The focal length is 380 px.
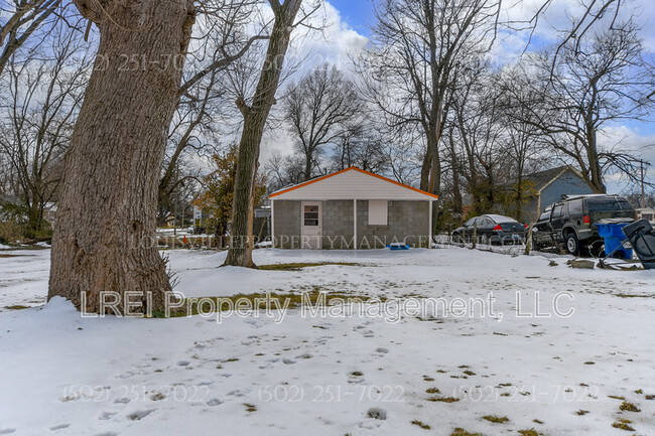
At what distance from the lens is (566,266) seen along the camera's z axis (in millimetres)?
9844

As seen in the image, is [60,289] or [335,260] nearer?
[60,289]

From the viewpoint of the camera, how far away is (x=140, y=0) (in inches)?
155

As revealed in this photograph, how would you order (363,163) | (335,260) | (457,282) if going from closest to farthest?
(457,282)
(335,260)
(363,163)

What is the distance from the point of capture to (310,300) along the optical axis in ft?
18.1

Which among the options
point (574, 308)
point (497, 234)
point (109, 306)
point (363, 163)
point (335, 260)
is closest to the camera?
point (109, 306)

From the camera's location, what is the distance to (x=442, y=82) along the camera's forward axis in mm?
19203

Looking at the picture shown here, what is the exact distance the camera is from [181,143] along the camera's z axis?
19594 millimetres

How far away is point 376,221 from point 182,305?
1382 centimetres

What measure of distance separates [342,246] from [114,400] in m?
15.4

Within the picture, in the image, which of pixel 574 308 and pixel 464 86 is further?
pixel 464 86

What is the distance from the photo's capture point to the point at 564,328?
374cm

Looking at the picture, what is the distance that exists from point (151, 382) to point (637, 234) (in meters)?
9.95

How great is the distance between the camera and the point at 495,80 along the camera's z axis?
17594 mm

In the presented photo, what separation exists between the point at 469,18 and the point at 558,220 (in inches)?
412

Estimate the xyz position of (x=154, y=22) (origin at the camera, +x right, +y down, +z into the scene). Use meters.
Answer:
(-1.79, -2.02, 3.96)

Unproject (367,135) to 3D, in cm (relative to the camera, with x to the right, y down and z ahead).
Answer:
(358, -742, 3441)

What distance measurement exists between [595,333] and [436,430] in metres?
2.62

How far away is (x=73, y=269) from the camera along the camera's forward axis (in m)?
3.72

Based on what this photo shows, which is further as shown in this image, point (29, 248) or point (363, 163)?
point (363, 163)

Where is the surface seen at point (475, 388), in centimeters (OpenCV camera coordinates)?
(87, 100, 226)

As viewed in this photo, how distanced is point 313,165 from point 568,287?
30548 millimetres

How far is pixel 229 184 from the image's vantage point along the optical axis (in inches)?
717
